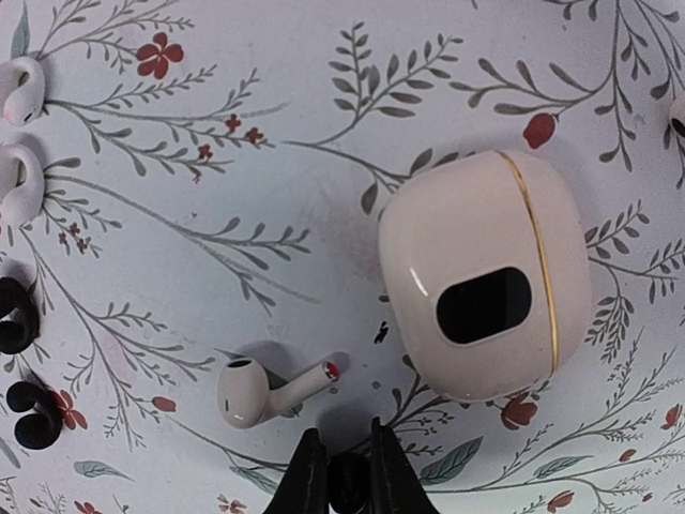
depth of pixel (216, 290): 3.5 in
the small black earbud seen at (348, 485) z-depth: 3.2 in
distance from pixel (524, 410) to the white stemmed earbud seen at (244, 397): 3.1 in
pixel (322, 348) distance from viewpoint: 3.6 in
distance between the small black earbud seen at (348, 485) and the closed pale case seen at (484, 290): 2.4 in
depth of the closed pale case seen at (484, 290): 2.5 in
the white stemmed earbud seen at (244, 397) camera distance: 3.2 in
pixel (366, 112) depth (from camera): 3.2 in
